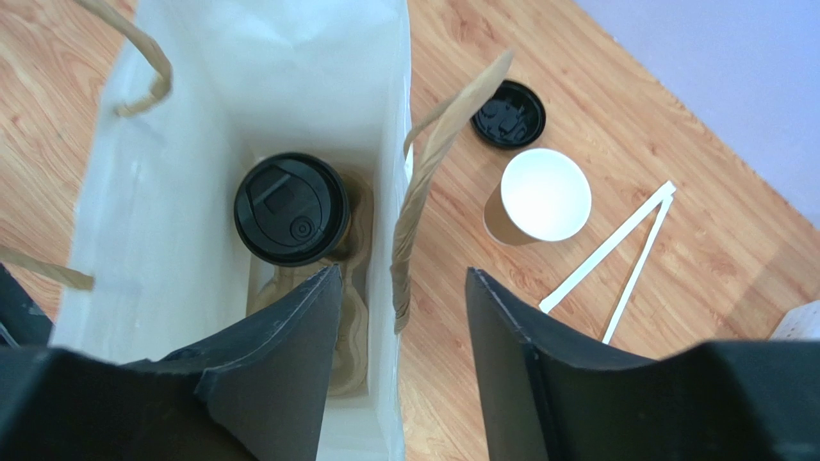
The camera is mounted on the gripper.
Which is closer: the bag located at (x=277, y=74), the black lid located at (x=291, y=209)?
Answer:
bag
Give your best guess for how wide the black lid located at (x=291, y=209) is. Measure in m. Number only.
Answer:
0.083
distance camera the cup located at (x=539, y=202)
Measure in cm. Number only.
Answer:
37.7
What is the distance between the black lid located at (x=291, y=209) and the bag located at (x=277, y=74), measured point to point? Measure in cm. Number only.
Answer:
9.7
